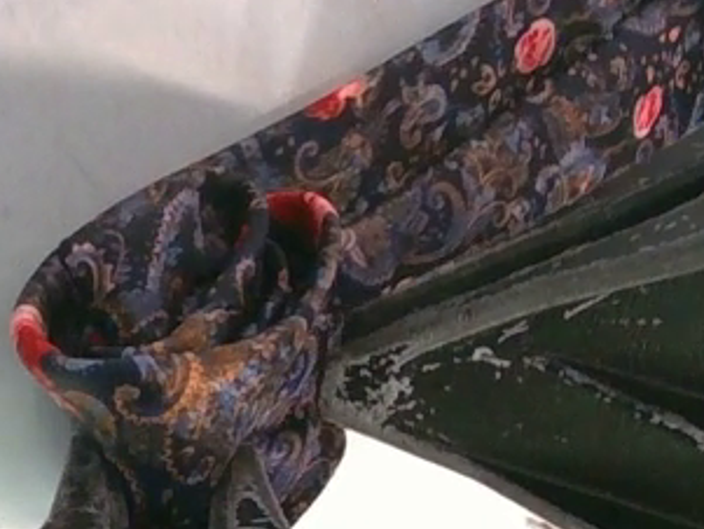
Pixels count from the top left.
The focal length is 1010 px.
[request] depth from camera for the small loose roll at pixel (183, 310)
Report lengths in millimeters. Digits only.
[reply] 130
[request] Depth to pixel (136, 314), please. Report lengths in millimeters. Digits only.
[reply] 128
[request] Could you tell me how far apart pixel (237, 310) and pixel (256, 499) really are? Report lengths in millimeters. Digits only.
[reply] 26
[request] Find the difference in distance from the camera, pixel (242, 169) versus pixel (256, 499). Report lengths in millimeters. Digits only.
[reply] 59
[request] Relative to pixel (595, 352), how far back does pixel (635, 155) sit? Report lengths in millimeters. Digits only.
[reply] 84
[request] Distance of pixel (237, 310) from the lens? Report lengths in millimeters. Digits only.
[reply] 128
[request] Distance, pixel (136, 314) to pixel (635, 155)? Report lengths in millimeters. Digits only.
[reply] 137
